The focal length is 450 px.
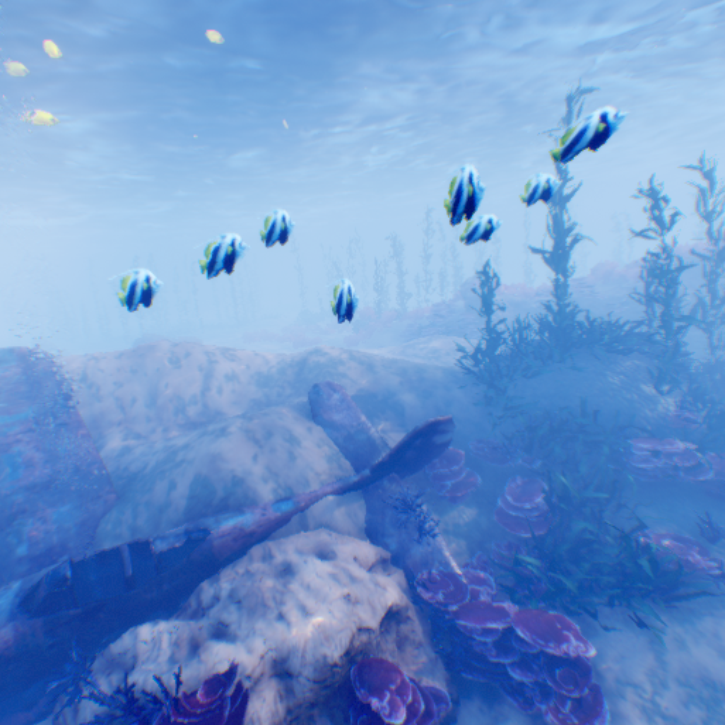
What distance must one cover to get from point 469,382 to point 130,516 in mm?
8761

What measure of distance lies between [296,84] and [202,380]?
44.3 feet

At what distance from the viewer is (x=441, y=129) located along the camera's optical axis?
1086 inches

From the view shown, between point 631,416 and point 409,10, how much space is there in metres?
13.5

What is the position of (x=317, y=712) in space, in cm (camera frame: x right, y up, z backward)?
(-54, -407, -543)

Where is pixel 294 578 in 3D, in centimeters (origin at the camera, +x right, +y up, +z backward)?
(-100, -312, -666)

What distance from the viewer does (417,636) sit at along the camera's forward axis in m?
6.96

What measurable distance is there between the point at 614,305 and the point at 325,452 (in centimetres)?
1726

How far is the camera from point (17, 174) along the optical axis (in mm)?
26725

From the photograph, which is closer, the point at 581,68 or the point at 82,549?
the point at 82,549

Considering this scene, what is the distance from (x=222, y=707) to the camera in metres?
4.90

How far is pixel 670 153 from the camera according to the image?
4553 cm

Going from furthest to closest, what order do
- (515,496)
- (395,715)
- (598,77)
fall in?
1. (598,77)
2. (515,496)
3. (395,715)

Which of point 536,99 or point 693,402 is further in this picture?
point 536,99

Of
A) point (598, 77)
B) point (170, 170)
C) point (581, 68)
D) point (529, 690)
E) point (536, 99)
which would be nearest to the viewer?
point (529, 690)

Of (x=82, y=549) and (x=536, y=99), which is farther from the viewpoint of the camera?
(x=536, y=99)

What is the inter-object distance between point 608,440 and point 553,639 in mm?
5477

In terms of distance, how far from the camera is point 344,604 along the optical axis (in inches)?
245

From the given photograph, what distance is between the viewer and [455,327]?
75.0 feet

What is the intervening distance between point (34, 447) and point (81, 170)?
1009 inches

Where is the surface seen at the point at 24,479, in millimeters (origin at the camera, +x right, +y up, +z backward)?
(-6568, -2264, -8598)

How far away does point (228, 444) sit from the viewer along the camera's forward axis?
8.77 m

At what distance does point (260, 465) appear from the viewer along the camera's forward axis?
8.43m
